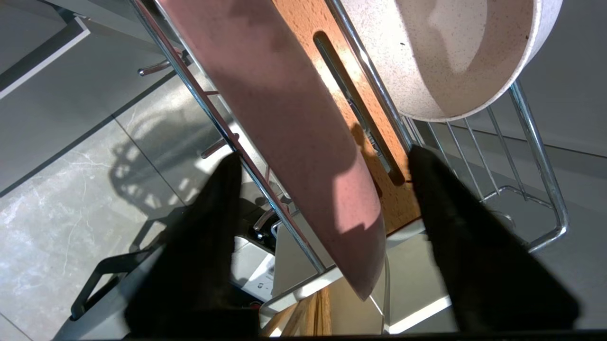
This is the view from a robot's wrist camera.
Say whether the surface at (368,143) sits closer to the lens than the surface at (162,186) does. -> Yep.
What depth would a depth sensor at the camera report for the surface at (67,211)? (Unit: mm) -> About 795 millimetres.
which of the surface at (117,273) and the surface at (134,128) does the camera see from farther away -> The surface at (134,128).
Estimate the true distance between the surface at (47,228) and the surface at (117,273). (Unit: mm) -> About 365 millimetres.
